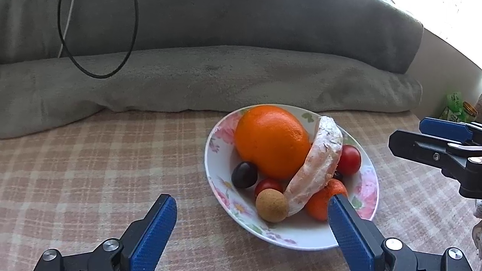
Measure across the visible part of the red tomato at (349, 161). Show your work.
Actual size ≈ 3.2 cm
Endpoints: (345, 176), (354, 146)
Size in pixels = √((354 − 345)² + (176 − 146)²) = 31 px
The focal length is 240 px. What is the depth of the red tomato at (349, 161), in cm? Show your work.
Depth = focal length × actual size / size in pixels = 240 × 3.2 / 31 = 24.8 cm
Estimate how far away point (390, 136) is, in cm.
14.4
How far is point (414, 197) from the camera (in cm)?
25.7
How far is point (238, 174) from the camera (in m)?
0.20
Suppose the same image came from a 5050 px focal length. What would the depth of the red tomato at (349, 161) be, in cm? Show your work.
Depth = focal length × actual size / size in pixels = 5050 × 3.2 / 31 = 521.3 cm
